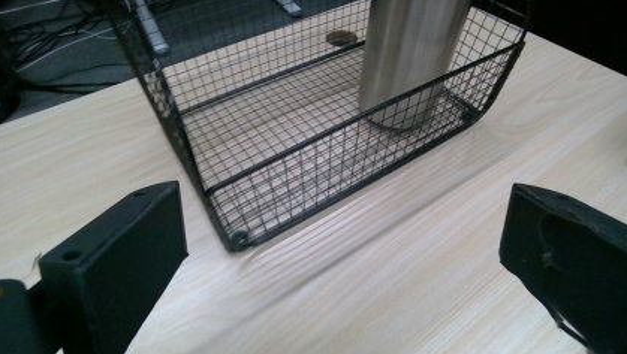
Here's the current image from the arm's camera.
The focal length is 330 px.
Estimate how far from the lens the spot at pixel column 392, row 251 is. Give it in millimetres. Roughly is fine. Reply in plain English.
It's about 282mm away.
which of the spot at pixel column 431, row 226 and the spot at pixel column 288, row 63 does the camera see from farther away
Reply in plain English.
The spot at pixel column 288, row 63, I'd say.
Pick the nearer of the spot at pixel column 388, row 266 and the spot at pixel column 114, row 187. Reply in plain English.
The spot at pixel column 388, row 266 is nearer.
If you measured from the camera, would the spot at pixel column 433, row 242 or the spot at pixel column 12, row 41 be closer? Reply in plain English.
That's the spot at pixel column 433, row 242.
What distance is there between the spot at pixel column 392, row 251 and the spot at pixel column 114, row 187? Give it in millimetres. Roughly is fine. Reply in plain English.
About 280mm apart.
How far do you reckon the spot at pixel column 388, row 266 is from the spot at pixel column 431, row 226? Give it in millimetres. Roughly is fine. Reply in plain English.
They're about 60mm apart.
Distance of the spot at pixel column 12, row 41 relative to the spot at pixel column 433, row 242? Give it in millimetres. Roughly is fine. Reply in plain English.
2335mm
